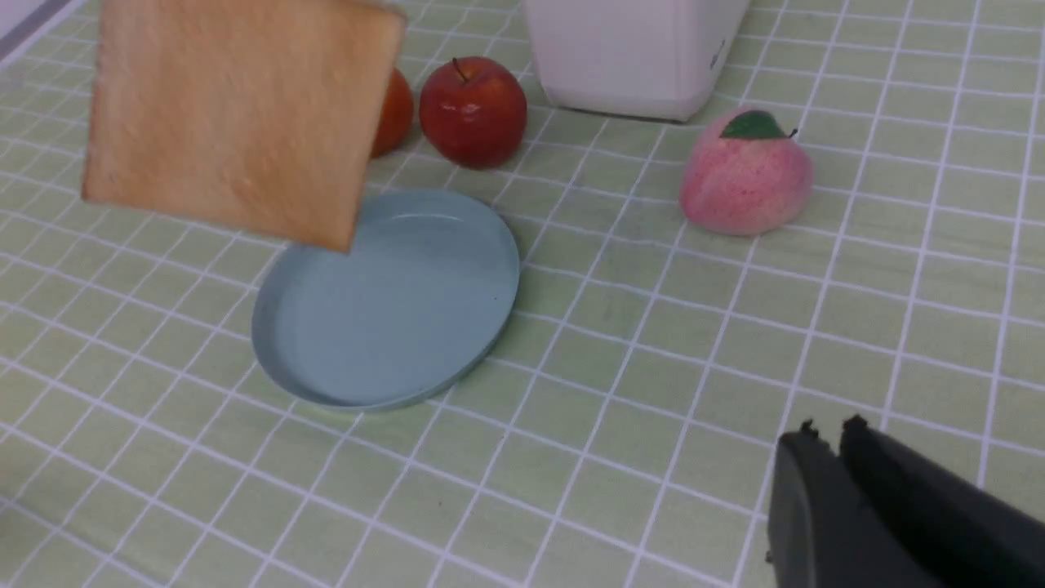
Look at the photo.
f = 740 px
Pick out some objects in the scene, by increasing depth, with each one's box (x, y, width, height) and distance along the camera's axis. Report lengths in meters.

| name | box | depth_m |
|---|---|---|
| pink peach | [680, 107, 133, 128] | 0.435 |
| white box | [522, 0, 228, 121] | 0.500 |
| gray plate | [251, 191, 269, 220] | 0.517 |
| red apple | [419, 56, 108, 113] | 0.530 |
| orange fruit | [371, 68, 43, 90] | 0.590 |

